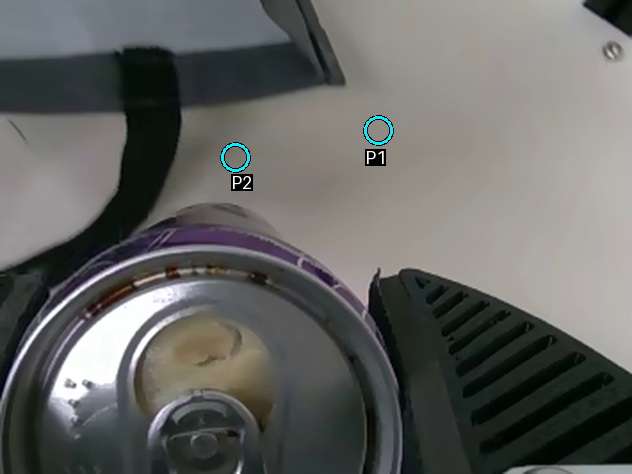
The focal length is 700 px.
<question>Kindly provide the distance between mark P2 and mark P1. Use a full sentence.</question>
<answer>In the real scene, mark P2 and mark P1 are separated by 90 mm, point to point.</answer>
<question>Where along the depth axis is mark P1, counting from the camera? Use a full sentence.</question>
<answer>The distance between the lens and mark P1 is 438 mm.</answer>
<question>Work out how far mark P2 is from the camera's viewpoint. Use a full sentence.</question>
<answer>Mark P2 appears at a camera distance of 421 mm.</answer>
